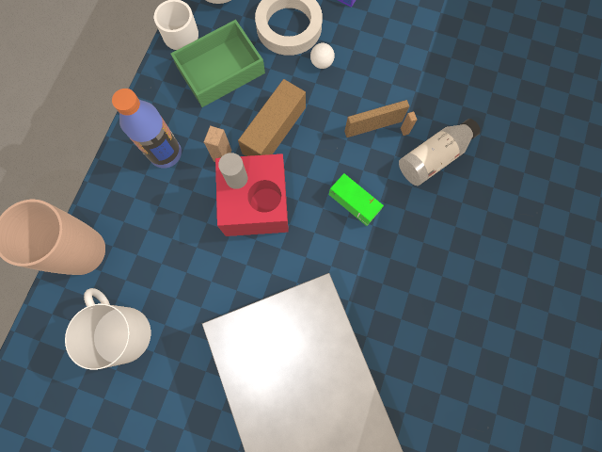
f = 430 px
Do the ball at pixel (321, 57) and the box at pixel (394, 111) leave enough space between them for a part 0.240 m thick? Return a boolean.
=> False
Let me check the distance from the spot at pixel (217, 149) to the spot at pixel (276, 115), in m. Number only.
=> 0.103
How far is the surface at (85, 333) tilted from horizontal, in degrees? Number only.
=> 90
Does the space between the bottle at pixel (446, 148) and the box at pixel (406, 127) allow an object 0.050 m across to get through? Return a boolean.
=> False
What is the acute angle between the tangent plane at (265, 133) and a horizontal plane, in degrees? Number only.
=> 0
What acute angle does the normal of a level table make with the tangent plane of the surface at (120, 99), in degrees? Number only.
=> 90
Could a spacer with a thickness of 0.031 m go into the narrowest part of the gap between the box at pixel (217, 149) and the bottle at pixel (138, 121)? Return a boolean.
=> True
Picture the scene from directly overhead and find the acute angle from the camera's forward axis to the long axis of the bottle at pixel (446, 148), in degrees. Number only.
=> 54
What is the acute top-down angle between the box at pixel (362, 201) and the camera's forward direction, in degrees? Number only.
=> 49
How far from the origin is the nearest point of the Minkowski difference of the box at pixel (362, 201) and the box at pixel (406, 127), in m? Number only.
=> 0.124
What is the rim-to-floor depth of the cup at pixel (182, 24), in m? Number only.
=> 0.043
